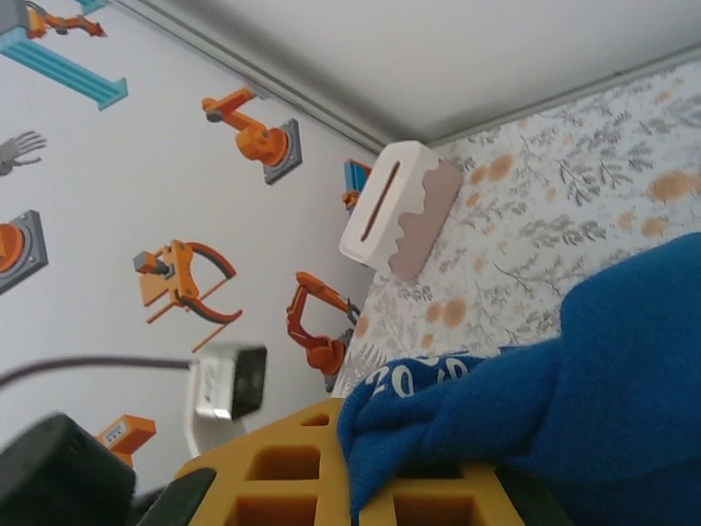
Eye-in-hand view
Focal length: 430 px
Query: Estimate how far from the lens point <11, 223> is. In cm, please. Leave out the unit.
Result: 58.6
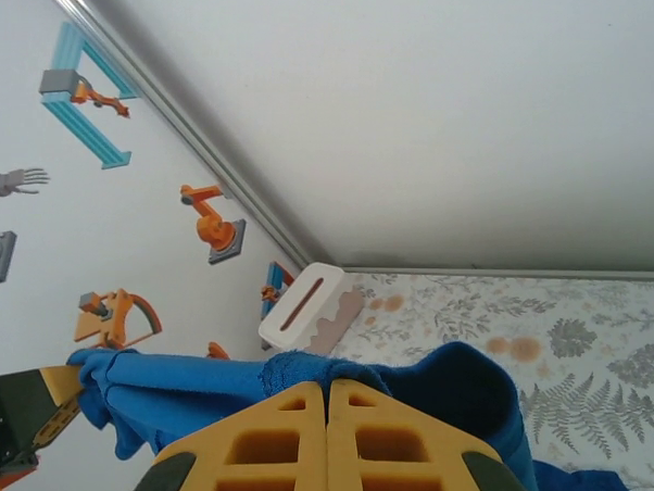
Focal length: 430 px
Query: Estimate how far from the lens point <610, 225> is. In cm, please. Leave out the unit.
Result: 56.9
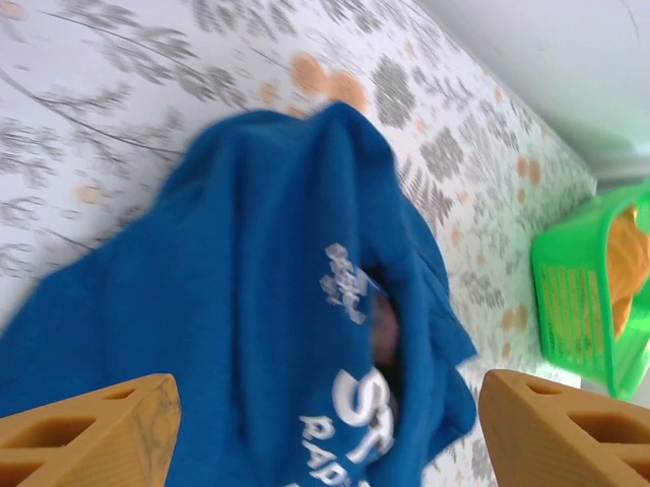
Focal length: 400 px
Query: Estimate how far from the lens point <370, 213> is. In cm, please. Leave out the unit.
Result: 20.4
